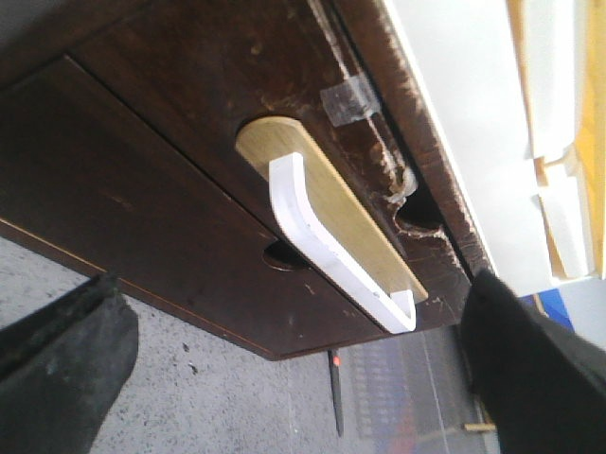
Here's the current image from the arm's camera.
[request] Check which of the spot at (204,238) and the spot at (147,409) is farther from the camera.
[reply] The spot at (147,409)
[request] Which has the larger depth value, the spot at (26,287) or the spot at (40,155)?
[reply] The spot at (26,287)
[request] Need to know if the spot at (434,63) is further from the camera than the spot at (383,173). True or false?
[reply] False
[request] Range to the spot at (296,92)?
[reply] ~6.6 inches
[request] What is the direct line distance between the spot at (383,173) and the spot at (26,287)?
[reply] ~7.3 inches
